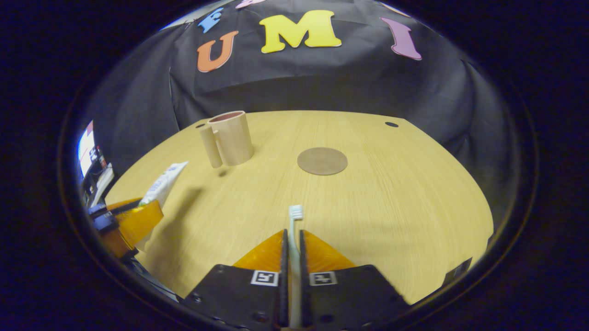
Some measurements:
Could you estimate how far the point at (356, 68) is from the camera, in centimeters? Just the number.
42.7

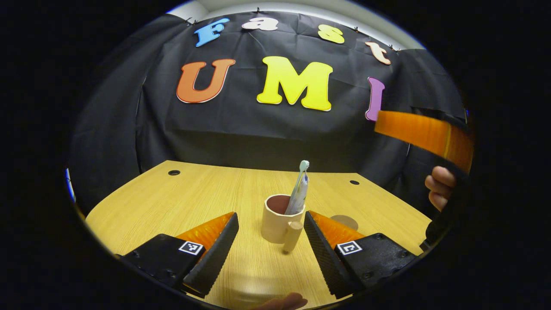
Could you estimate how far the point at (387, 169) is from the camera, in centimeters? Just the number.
62.0

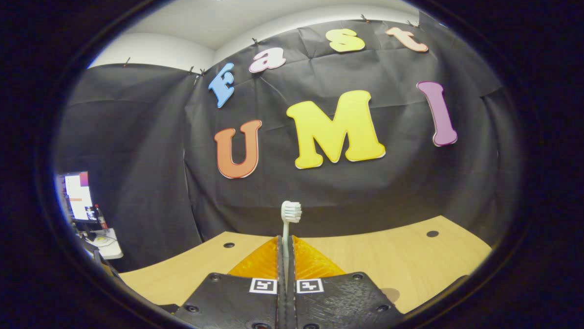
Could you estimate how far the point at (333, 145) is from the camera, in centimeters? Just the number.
59.9

